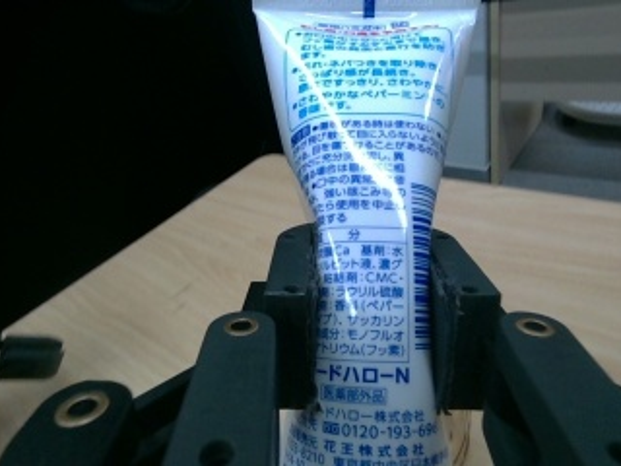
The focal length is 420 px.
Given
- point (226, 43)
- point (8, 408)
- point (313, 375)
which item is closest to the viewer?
point (313, 375)

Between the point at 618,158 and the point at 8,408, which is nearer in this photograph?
the point at 8,408

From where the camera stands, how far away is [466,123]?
139.8 cm

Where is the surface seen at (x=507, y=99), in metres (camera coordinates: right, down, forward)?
(0.613, -0.414, 1.287)

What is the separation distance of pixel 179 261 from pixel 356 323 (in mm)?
430

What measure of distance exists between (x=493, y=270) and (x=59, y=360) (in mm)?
368

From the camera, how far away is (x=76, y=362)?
0.390 meters

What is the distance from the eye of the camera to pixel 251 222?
0.519 m

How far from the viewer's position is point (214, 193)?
1.995 ft

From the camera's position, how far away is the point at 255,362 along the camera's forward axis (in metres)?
0.062

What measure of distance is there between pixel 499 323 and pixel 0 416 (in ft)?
1.412

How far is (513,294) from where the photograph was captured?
33.2 centimetres

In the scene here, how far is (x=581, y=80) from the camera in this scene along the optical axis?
1141 mm

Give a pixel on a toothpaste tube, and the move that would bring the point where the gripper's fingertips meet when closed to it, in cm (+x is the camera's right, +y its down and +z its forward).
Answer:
(365, 185), offset (-0.1, -1.9, -2.3)

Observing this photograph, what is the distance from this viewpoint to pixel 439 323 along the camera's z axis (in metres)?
0.082

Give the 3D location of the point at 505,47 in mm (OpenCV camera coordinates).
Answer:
(568, -540, 1203)

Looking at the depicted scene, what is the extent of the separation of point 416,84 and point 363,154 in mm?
20
